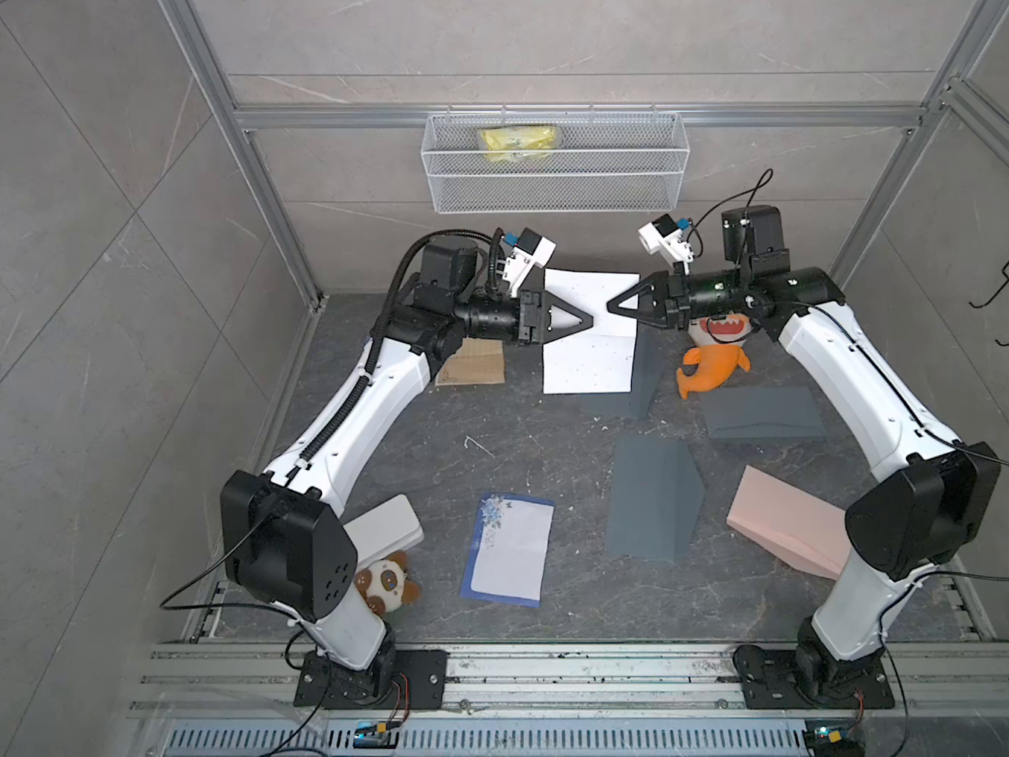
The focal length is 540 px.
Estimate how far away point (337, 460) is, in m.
0.47
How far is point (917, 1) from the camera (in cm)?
82.2
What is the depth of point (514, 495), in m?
0.93
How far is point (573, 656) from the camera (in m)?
0.78
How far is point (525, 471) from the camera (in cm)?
95.6
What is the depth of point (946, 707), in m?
0.74
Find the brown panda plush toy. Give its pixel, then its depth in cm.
(385, 586), 80.0 cm
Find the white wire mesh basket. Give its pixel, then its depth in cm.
(513, 162), 90.7 cm
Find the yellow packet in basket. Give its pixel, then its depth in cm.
(526, 145), 85.5 cm
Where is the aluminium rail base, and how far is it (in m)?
(192, 700), 0.748 m
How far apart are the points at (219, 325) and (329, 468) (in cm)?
61.5
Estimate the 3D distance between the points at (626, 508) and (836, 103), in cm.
77.8
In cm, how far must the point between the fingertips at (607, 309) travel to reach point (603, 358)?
6.5
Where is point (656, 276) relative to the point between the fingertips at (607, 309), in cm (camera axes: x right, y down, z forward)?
5.9, -4.1, -2.7
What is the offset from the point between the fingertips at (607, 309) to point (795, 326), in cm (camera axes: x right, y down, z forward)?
17.8, 2.6, -14.7
